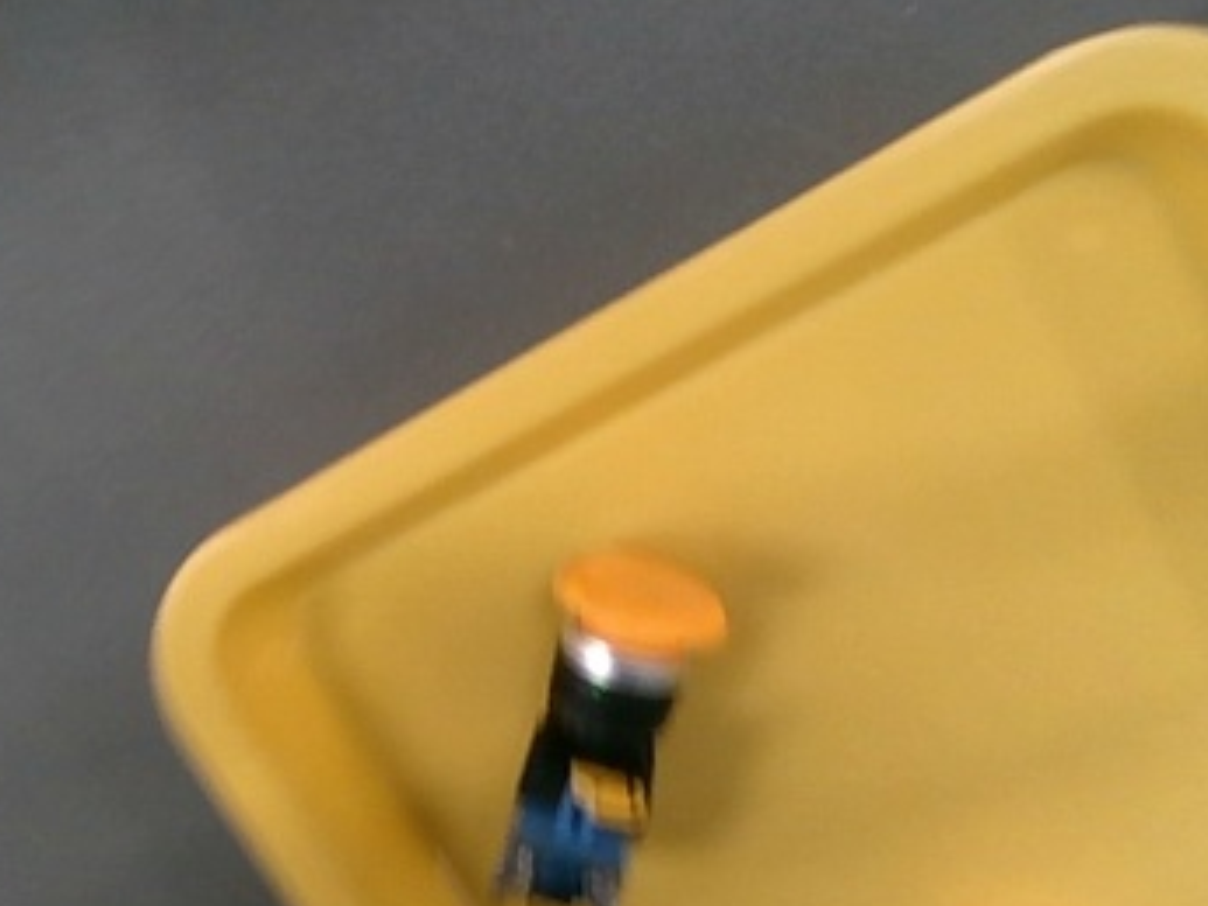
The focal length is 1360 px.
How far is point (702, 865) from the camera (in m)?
0.34
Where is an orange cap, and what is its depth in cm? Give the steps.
Location: (628, 596)
Edge pixels: (558, 603), (719, 603)
Apparent size = 719 - 558 = 161 px
Real size ~ 3.7 cm
Depth = focal length * real size / apparent size = 1360 * 3.7 / 161 = 31.3 cm
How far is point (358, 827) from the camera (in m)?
0.33
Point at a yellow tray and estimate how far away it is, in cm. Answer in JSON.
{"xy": [1062, 446], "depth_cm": 29.0}
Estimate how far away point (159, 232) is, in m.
0.32
